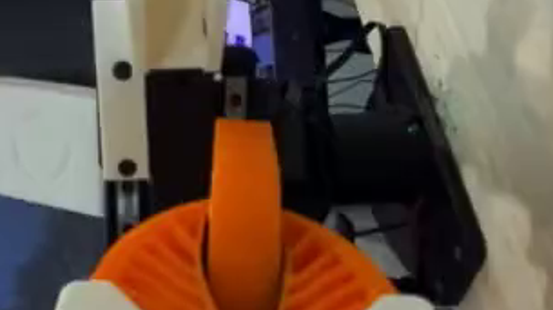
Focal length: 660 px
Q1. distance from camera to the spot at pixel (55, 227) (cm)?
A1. Approximately 238.0 cm

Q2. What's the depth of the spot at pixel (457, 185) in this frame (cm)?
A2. Approximately 40.0 cm

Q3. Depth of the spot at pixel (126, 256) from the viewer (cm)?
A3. Approximately 16.3 cm

